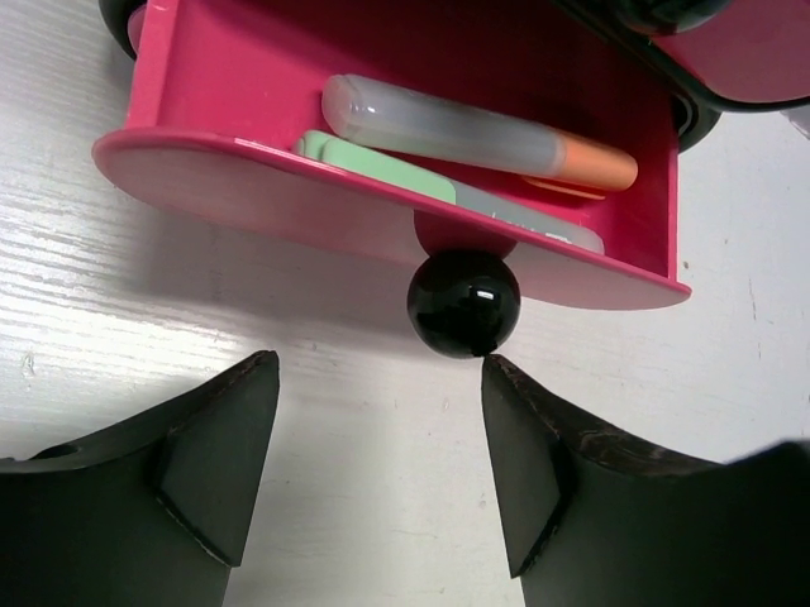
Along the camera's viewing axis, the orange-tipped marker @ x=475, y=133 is 14.7 centimeters out.
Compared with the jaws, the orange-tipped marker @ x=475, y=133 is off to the right.
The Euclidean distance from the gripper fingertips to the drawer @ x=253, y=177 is 7.1 centimeters.
